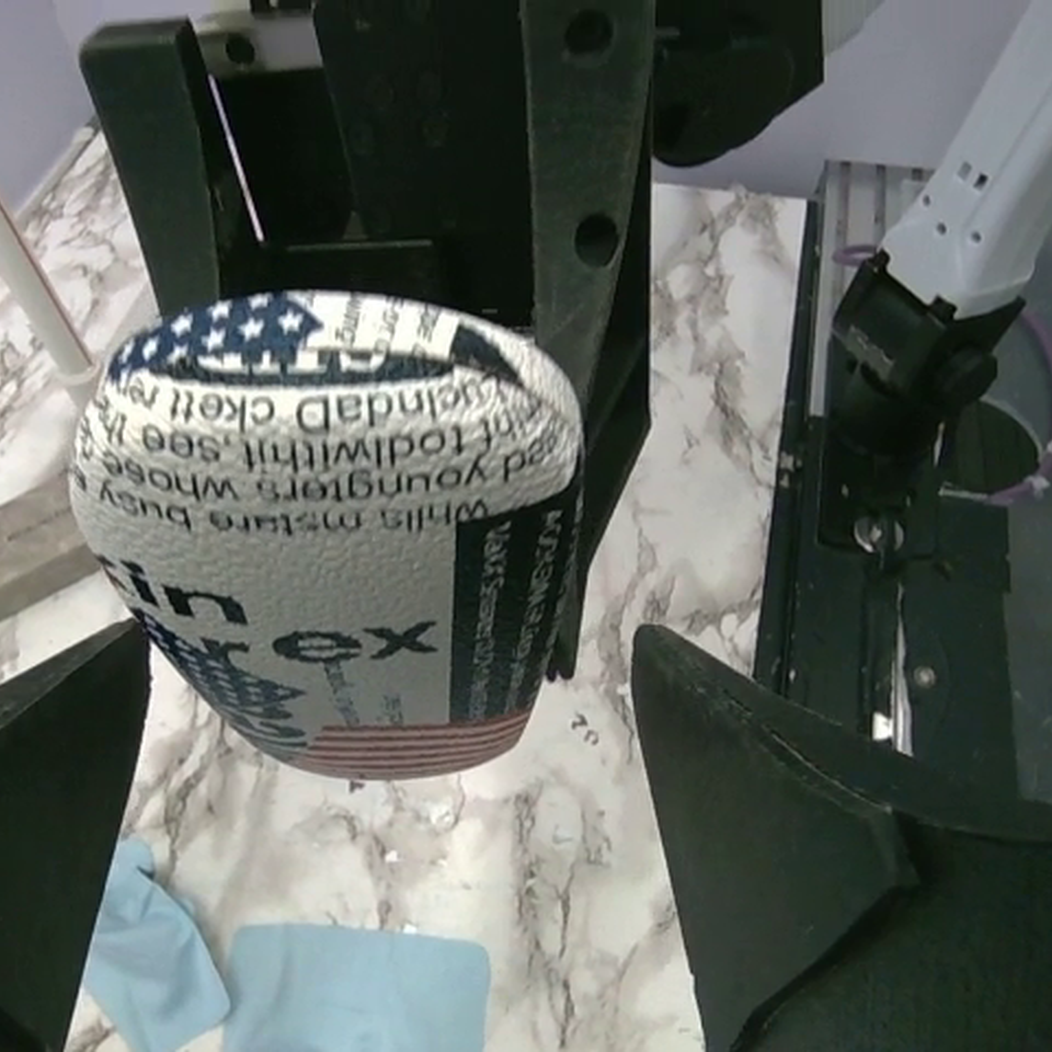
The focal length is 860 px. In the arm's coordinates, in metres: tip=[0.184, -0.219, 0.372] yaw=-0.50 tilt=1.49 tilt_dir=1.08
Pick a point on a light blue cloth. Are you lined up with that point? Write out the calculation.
Light blue cloth: pixel (312, 987)
Spot straight below the gripper: (389, 645)
Error right in the image ≈ -0.088 m
Error up in the image ≈ -0.006 m
Image right, in the arm's axes = (cos(yaw), sin(yaw)) = (cos(-0.50), sin(-0.50)) = (0.878, -0.479)
Image up, in the arm's axes = (-sin(yaw), cos(yaw)) = (0.479, 0.878)
Move = error right * image right + error up * image up = -0.088 * (0.878, -0.479) + (-0.006) * (0.479, 0.878) = (-0.080, 0.037) m
Goal = tip + move = (0.184, -0.219) + (-0.080, 0.037) = (0.104, -0.182) m
Distance to move = sqrt((-0.080)^2 + 0.037^2) = 0.088 m
Lined up (within 0.02 m)? 0.088 >= 0.02, so no
